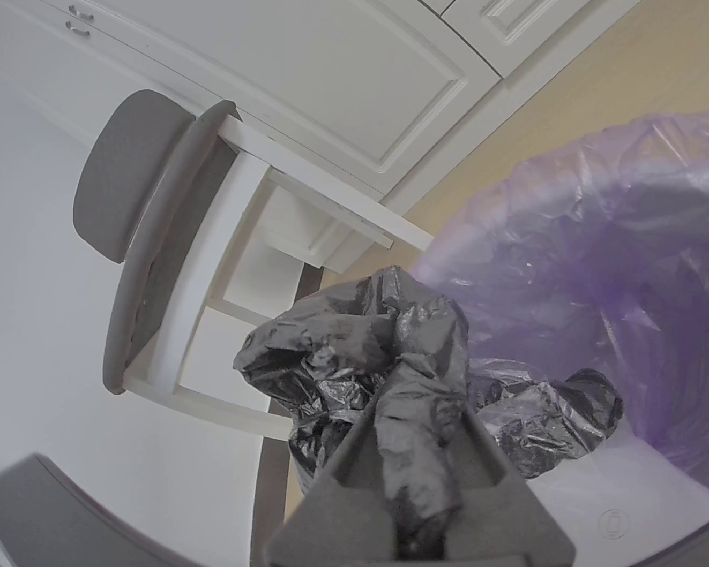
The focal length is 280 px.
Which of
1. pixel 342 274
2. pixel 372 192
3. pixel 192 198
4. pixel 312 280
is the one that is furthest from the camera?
pixel 312 280

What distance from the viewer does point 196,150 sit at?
254 millimetres

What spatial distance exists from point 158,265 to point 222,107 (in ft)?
0.59

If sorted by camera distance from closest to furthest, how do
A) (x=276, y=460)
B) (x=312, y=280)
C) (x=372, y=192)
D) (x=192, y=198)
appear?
(x=192, y=198) < (x=372, y=192) < (x=276, y=460) < (x=312, y=280)

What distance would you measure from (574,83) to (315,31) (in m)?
0.52

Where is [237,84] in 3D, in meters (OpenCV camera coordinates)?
(-0.278, -0.417, 0.504)

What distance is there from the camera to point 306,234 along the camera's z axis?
86.8 cm

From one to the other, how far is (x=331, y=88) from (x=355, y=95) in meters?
0.05

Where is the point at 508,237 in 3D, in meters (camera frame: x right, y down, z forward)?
(0.066, -0.018, 0.106)

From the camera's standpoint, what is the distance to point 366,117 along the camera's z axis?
538mm

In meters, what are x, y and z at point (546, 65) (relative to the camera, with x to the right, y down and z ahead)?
(0.377, -0.438, 0.363)

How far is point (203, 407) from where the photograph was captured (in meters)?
0.35

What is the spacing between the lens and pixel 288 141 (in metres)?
0.61

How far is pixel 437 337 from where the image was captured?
0.08m

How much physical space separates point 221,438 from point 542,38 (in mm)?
1273

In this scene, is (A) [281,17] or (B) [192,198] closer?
(B) [192,198]

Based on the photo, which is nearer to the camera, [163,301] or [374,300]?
[374,300]

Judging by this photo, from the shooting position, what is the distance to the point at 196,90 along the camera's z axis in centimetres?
51.9

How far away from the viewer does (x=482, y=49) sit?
1.217 feet

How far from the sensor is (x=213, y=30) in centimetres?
40.7

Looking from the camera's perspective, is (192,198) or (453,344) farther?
(192,198)

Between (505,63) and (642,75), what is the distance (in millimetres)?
264

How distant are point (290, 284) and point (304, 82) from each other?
783mm
